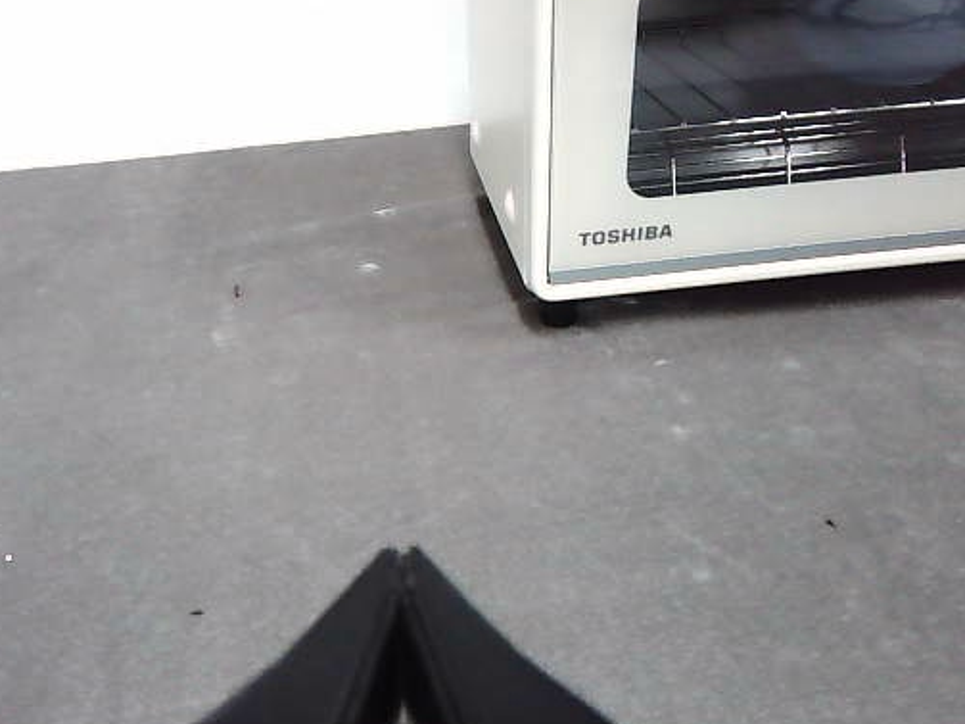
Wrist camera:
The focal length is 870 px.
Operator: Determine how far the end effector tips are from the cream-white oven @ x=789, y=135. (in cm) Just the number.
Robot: 31.5
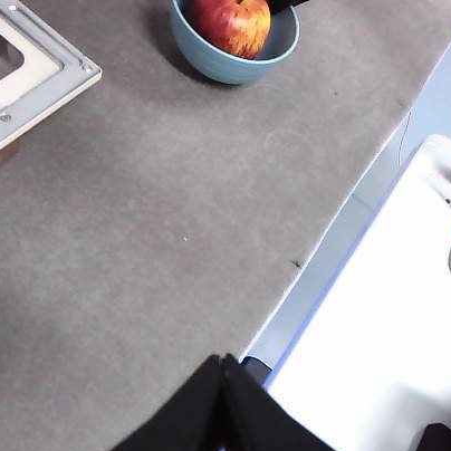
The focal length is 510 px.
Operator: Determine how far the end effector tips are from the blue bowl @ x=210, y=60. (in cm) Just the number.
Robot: 37.7
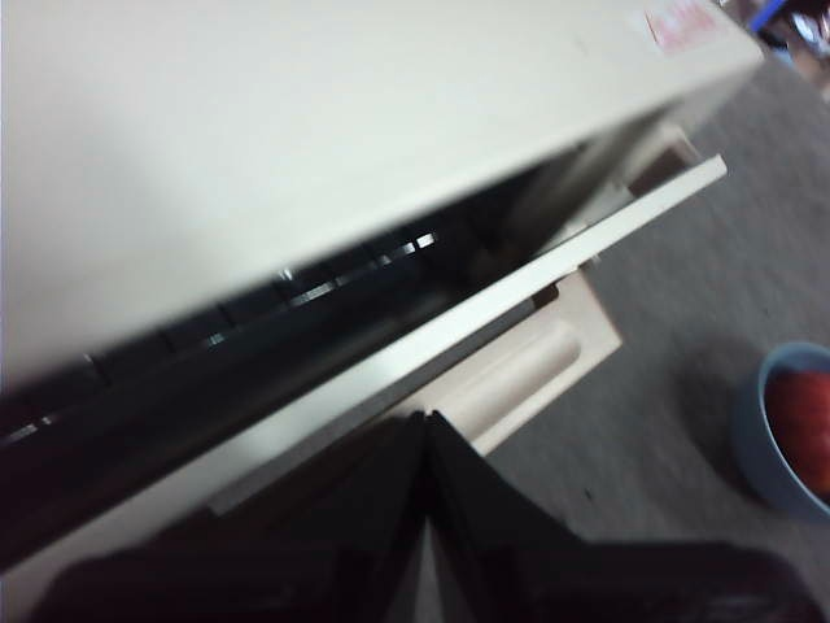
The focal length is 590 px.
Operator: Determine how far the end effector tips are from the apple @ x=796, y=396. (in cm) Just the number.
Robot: 33.7
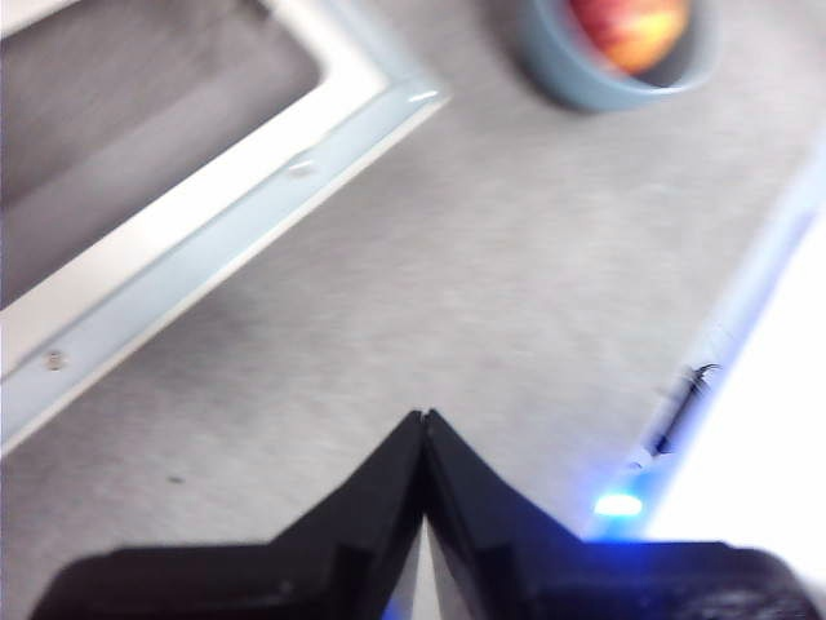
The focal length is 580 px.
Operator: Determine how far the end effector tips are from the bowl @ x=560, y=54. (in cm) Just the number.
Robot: 28.5
